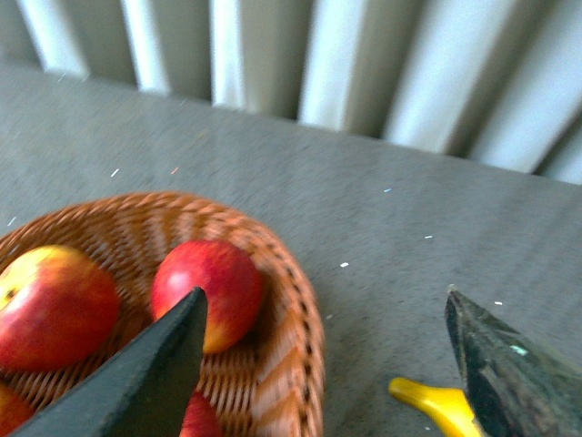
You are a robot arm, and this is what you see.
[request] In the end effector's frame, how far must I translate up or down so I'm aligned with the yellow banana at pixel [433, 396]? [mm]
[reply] Move 167 mm down.
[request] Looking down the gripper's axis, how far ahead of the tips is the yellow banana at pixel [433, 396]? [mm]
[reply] I'd say 84 mm.
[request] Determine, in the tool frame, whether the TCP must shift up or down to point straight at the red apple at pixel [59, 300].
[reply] Move the gripper down.
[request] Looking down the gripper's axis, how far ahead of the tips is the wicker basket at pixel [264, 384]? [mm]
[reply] I'd say 73 mm.
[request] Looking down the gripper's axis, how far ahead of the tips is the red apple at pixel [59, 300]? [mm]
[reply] I'd say 76 mm.
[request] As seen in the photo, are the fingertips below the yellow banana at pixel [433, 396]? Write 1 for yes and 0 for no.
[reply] 0.
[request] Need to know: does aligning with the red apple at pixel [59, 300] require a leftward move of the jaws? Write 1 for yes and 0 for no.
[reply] 1
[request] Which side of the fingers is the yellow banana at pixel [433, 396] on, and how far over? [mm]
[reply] Something like 94 mm right.
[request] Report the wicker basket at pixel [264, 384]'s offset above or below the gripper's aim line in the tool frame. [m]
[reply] Shift 0.138 m down.
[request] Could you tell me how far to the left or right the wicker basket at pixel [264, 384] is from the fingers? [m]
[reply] I'd say 0.026 m left.
